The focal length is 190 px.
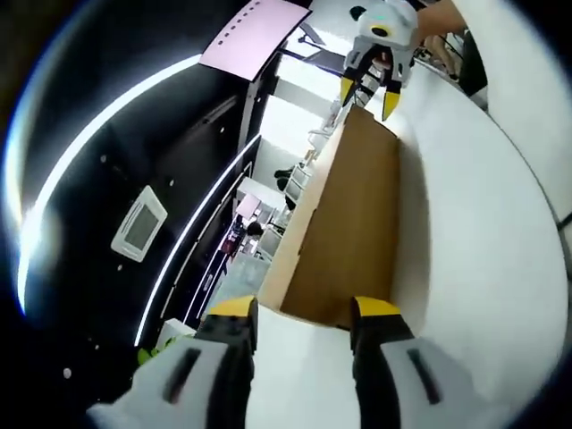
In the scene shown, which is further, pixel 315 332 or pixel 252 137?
pixel 252 137

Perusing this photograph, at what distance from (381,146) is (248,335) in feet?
0.835

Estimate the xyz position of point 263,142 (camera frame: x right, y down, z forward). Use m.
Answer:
(-1.152, -2.309, 5.489)

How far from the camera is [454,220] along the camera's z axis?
11.4 cm

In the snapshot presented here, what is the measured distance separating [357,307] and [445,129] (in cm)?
21.7

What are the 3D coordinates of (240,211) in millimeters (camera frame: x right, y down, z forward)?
(-1191, -105, 3662)

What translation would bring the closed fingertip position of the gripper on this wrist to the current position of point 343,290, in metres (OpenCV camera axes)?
(0.034, 0.003, 0.002)

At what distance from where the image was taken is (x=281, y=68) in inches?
150.16

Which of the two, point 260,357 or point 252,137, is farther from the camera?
point 252,137

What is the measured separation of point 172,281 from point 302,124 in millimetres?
5621

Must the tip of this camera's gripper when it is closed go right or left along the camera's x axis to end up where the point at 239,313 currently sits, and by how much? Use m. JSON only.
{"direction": "left", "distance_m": 0.028}

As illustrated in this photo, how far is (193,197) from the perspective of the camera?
11.905 ft

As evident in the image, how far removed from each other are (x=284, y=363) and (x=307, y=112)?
5.407m

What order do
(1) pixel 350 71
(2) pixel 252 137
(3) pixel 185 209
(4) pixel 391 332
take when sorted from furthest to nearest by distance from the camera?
1. (2) pixel 252 137
2. (3) pixel 185 209
3. (1) pixel 350 71
4. (4) pixel 391 332

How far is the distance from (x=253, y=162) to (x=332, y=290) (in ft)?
20.132

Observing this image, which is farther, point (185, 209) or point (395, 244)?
point (185, 209)

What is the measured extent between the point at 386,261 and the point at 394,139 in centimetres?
20.6

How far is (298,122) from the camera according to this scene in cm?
492.6

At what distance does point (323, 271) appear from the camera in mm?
126

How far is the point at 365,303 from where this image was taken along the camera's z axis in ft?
0.326

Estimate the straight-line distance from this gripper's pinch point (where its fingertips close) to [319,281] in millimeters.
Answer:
17

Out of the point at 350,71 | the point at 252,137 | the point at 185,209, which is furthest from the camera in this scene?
the point at 252,137

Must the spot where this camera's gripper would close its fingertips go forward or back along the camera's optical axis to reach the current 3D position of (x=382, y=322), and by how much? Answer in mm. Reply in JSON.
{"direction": "back", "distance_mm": 47}

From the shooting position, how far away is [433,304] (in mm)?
99

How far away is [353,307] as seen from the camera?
0.346 feet

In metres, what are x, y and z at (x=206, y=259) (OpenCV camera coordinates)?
(-3.091, 1.413, 5.527)

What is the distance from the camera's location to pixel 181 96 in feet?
6.166
